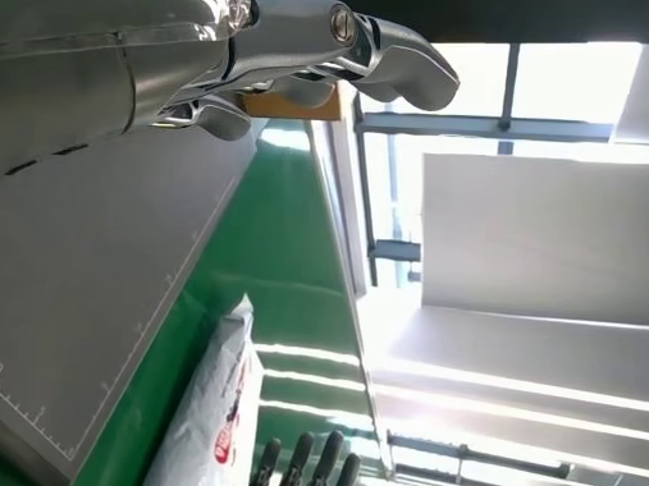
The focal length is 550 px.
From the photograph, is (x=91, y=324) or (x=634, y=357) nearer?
(x=91, y=324)

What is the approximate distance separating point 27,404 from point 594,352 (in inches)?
152.31

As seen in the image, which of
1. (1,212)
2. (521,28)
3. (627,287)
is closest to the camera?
(1,212)

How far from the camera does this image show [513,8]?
34.2cm

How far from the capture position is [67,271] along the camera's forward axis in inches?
11.49

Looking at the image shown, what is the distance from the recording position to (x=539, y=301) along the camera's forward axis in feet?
11.837

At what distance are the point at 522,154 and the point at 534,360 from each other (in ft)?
4.740

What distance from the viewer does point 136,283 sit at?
1.149ft

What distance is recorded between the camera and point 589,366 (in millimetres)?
3568

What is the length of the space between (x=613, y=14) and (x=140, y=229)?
12.59 inches

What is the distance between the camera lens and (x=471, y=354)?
12.368ft

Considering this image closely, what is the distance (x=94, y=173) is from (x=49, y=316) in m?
0.082

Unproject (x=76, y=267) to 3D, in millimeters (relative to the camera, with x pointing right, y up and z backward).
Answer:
(-136, -14, -298)

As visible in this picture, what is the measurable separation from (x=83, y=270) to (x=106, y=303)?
29 mm

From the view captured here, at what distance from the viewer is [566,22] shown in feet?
1.120

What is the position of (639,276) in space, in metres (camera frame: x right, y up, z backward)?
(1.837, -0.197, -3.256)

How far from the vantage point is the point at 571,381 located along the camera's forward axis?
3.552m

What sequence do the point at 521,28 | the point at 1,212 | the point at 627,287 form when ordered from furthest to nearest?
the point at 627,287 → the point at 521,28 → the point at 1,212

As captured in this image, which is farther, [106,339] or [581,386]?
[581,386]

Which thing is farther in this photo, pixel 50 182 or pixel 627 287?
pixel 627 287

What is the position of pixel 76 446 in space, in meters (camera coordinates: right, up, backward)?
(-0.141, -0.116, -0.310)

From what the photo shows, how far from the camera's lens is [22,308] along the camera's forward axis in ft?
0.872

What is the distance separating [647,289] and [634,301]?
0.390 feet
